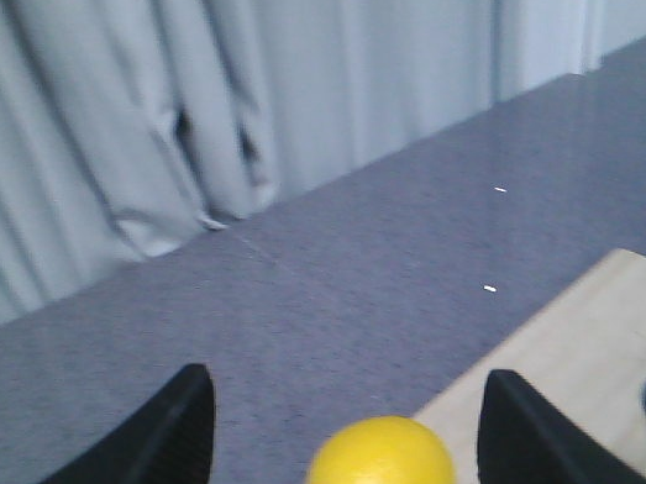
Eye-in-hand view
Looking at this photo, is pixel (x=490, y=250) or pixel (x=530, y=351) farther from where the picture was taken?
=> pixel (x=490, y=250)
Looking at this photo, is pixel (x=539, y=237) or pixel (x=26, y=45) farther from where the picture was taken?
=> pixel (x=539, y=237)
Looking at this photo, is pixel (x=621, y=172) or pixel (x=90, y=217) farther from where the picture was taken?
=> pixel (x=621, y=172)
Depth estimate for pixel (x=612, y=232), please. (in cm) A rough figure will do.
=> 59
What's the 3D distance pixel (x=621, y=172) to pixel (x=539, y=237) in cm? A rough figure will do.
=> 18
